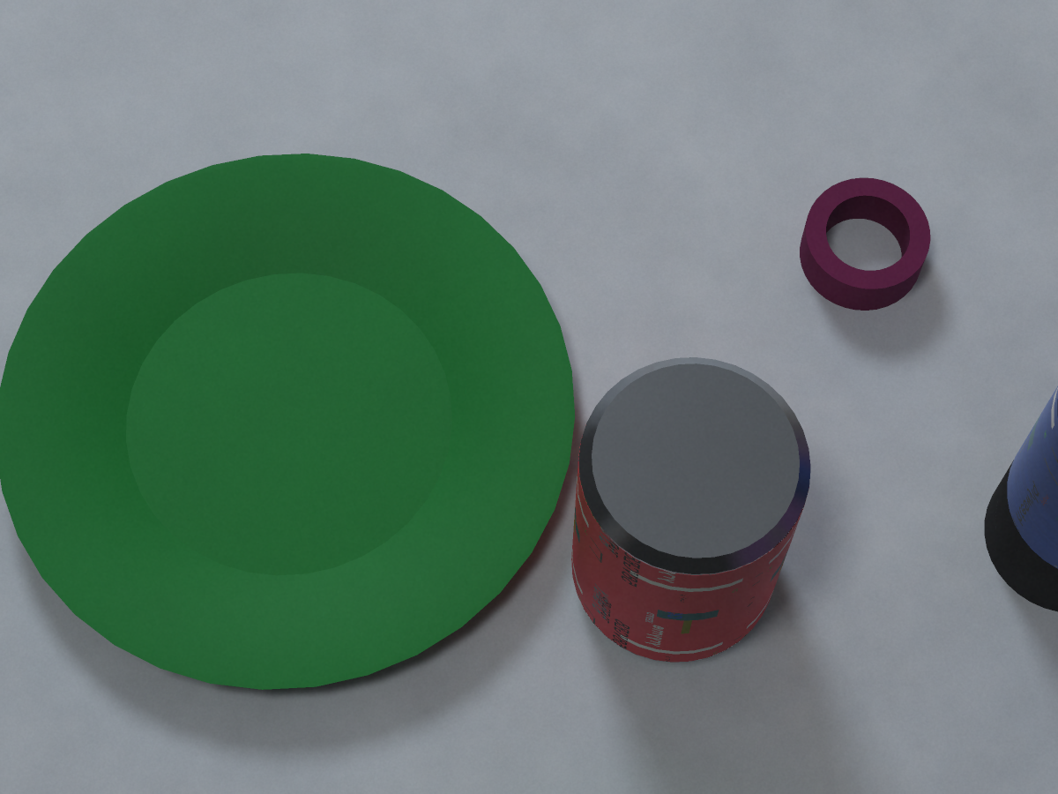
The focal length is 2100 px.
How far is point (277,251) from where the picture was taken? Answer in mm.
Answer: about 809mm
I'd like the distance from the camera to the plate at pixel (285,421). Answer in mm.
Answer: about 785mm
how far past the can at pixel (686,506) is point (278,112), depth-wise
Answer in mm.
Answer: about 181mm
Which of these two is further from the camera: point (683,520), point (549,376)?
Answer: point (549,376)
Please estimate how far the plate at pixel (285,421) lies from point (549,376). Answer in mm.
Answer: about 100mm
